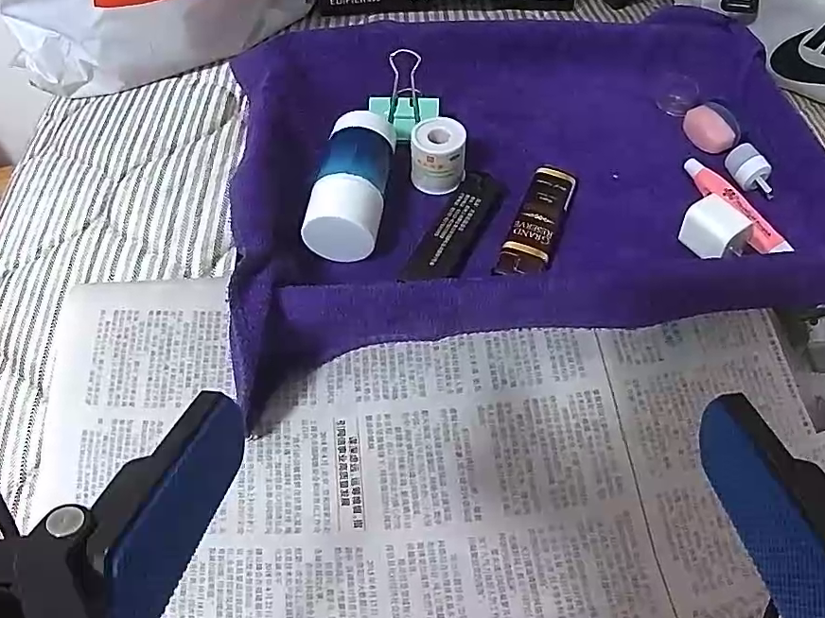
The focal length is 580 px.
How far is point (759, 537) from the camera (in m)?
0.079
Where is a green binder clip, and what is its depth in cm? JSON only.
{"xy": [404, 105], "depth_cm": 33.1}
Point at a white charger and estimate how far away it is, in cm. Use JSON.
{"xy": [709, 228], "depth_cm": 27.6}
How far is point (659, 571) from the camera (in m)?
0.195
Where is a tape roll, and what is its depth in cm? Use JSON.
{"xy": [437, 156], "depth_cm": 29.2}
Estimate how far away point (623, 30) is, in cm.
37.7
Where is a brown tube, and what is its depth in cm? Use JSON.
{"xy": [537, 223], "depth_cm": 28.9}
